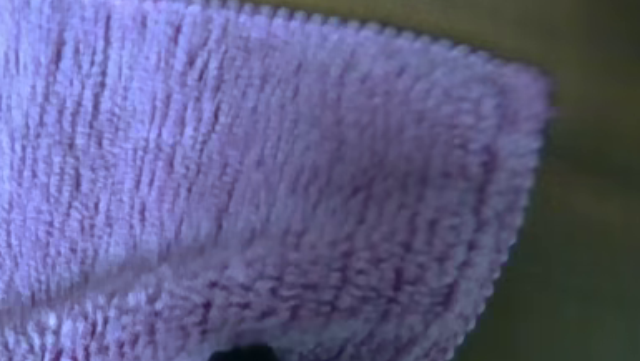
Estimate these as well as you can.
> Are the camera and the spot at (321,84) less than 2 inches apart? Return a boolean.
False
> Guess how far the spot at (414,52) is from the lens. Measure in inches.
Around 3.7 inches.
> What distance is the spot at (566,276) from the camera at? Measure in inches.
Around 3.7 inches.
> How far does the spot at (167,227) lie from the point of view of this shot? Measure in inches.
Around 3.7 inches.
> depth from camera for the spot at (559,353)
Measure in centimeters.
Around 9.6 centimeters.
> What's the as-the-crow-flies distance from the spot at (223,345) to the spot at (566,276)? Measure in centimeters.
Around 5.9 centimeters.
